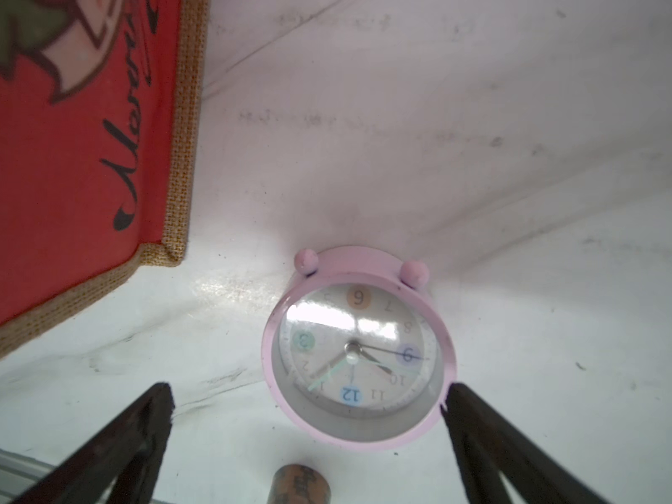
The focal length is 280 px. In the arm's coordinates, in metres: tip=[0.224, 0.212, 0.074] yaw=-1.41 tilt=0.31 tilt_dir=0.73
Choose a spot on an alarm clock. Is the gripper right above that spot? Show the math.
Alarm clock: at (358, 350)
Going straight down, the gripper lands at: (324, 335)
Offset right in the picture ~ 0.016 m
Offset up in the picture ~ -0.006 m
Picture right, in the arm's axes = (cos(yaw), sin(yaw)) = (cos(-1.41), sin(-1.41)) = (0.160, -0.987)
Picture up, in the arm's axes = (-sin(yaw), cos(yaw)) = (0.987, 0.160)
Move = offset right * picture right + offset up * picture up = 0.016 * (0.160, -0.987) + (-0.006) * (0.987, 0.160) = (-0.003, -0.017) m
New position = tip + move = (0.224, 0.212) + (-0.003, -0.017) = (0.221, 0.195) m
Length of the move = sqrt((-0.003)**2 + (-0.017)**2) = 0.017 m
Lined up (within 0.02 m)? 0.017 < 0.02, so yes
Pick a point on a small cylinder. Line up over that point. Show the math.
Small cylinder: at (302, 485)
Going straight down, the gripper lands at: (324, 335)
Offset right in the picture ~ -0.014 m
Offset up in the picture ~ -0.104 m
Picture right, in the arm's axes = (cos(yaw), sin(yaw)) = (cos(-1.41), sin(-1.41)) = (0.160, -0.987)
Picture up, in the arm's axes = (-sin(yaw), cos(yaw)) = (0.987, 0.160)
Move = offset right * picture right + offset up * picture up = -0.014 * (0.160, -0.987) + (-0.104) * (0.987, 0.160) = (-0.105, -0.003) m
New position = tip + move = (0.224, 0.212) + (-0.105, -0.003) = (0.119, 0.209) m
Length of the move = sqrt((-0.105)**2 + (-0.003)**2) = 0.105 m
Lined up already (within 0.02 m)? 0.105 >= 0.02, so no
